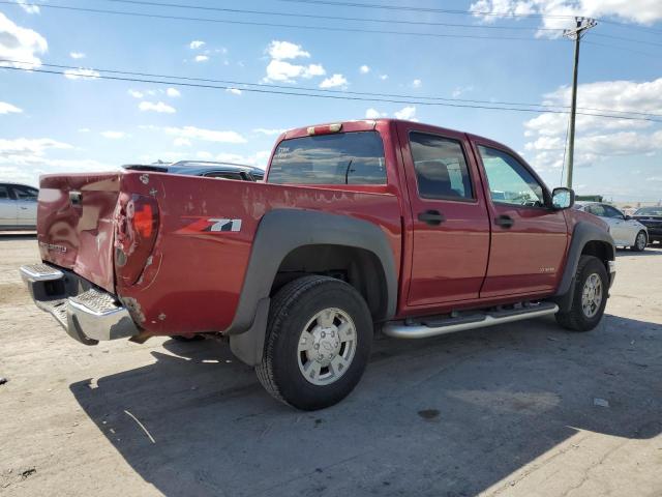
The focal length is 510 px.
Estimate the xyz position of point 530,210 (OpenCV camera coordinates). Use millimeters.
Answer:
(1880, -356, 4852)

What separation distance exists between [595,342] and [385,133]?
11.0ft

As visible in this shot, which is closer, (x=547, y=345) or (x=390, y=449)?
(x=390, y=449)

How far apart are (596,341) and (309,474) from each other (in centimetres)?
405

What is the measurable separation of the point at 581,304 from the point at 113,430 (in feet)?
15.7

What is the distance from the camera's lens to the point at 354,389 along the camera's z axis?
376cm

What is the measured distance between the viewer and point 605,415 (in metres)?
3.48

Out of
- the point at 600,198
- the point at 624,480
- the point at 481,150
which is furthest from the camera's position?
the point at 600,198

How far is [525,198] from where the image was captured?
498cm

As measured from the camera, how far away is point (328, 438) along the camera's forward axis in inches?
119

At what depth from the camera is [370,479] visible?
2594 millimetres

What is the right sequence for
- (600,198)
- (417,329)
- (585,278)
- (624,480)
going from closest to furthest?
(624,480) < (417,329) < (585,278) < (600,198)

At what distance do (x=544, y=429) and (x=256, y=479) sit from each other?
1.85m

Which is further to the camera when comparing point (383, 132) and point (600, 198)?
point (600, 198)

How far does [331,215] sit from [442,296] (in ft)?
4.43

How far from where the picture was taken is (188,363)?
4.29 metres

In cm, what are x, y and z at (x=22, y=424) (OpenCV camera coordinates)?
(-188, 106, 312)

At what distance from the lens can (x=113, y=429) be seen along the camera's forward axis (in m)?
3.10

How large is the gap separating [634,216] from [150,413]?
68.5ft

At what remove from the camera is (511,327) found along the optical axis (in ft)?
19.4

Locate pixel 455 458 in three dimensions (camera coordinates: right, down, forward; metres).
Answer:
(0.69, 1.15, 2.83)

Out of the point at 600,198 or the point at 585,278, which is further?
the point at 600,198

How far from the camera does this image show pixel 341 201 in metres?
3.42
